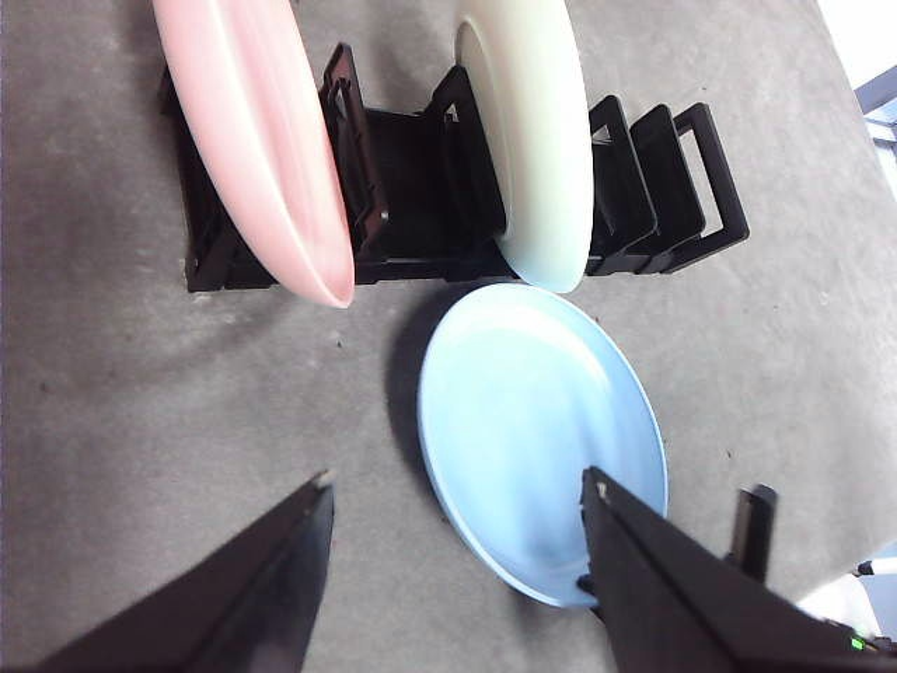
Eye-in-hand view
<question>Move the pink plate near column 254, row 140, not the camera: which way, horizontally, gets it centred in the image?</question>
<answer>right</answer>
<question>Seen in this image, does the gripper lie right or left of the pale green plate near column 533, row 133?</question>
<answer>left</answer>
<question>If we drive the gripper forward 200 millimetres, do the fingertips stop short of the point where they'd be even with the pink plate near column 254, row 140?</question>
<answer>no</answer>
